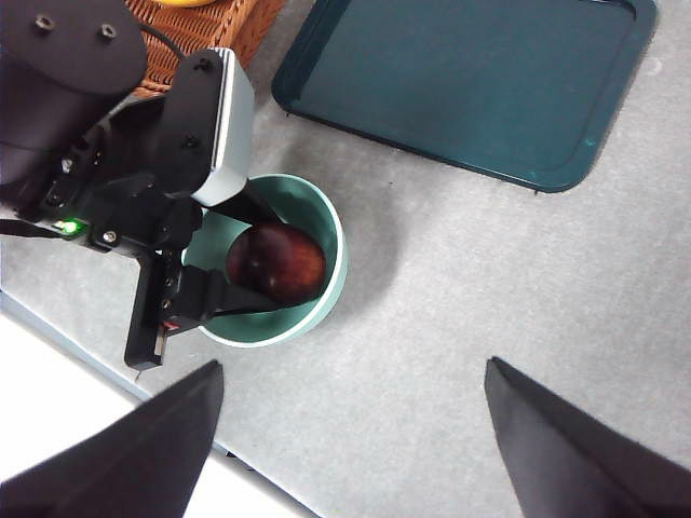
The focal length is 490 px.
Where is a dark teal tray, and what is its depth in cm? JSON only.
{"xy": [502, 89], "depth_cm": 36.1}
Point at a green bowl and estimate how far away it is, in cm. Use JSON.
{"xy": [296, 200], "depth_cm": 34.5}
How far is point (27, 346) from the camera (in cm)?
43.2
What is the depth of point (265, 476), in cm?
33.6
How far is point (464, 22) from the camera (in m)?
0.39
